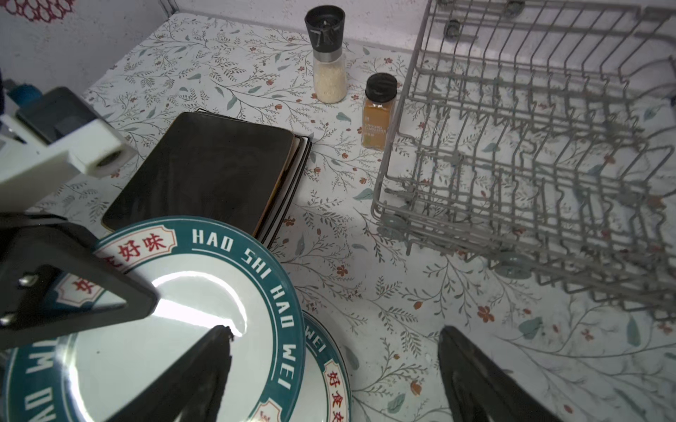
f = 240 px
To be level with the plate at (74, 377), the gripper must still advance 3.6 cm.
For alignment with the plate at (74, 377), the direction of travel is left.
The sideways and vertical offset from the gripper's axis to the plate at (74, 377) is 17.9 cm to the left and 8.5 cm down.
